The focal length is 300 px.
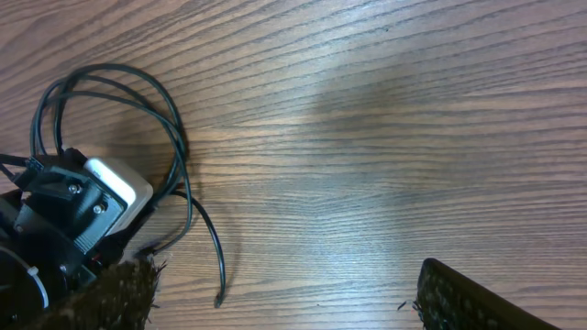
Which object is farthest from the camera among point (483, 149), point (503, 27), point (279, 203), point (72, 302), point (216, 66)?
point (279, 203)

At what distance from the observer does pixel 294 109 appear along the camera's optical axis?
0.242m

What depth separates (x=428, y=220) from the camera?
0.246 meters

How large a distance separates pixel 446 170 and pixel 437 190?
18 millimetres

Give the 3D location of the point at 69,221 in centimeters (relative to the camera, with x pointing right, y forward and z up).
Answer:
(-14.6, 19.4, -3.8)

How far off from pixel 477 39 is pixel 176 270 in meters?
0.351

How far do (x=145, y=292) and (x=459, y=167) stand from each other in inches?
8.84

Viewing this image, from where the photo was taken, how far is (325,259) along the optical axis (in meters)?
0.282

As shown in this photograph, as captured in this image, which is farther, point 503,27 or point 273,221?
point 273,221

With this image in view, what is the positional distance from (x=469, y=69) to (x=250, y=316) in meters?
0.315

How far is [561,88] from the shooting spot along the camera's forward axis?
19.6cm

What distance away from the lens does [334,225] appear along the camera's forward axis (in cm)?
26.8

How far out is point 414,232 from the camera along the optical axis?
0.252 m

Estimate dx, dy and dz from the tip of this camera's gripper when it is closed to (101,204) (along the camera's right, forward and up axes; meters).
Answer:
(-0.124, 0.098, 0.008)

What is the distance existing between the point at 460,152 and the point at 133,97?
0.927 ft

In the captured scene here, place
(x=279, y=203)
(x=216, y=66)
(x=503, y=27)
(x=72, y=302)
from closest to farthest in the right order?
(x=72, y=302), (x=503, y=27), (x=216, y=66), (x=279, y=203)

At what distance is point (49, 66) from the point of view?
0.281 m

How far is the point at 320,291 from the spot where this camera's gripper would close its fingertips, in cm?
22.3

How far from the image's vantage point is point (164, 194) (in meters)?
0.292

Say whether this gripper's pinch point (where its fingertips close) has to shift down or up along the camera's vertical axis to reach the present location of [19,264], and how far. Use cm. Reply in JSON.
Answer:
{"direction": "down", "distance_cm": 2.7}

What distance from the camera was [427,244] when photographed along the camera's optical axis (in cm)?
25.3

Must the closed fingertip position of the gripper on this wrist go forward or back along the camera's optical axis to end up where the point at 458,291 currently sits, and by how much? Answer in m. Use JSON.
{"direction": "back", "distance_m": 0.021}

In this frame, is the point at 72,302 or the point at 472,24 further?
the point at 472,24

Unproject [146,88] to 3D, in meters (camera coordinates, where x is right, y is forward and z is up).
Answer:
(-0.130, 0.266, 0.068)

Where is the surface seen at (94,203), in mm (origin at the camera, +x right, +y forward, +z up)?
(-127, 192, -26)

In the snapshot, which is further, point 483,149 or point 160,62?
point 160,62

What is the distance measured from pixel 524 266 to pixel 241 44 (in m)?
0.290
